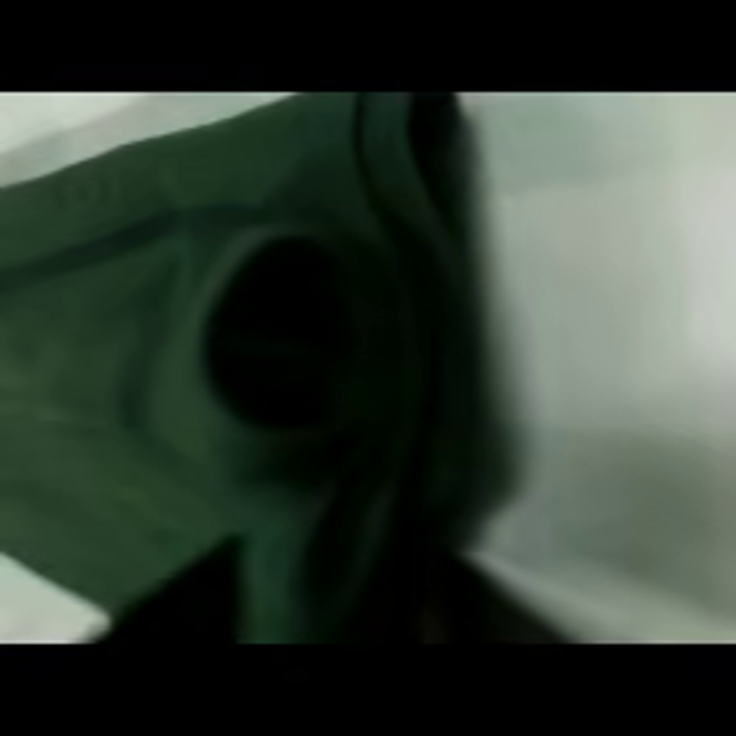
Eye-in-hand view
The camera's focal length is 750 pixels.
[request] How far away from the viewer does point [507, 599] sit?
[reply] 15.3 cm
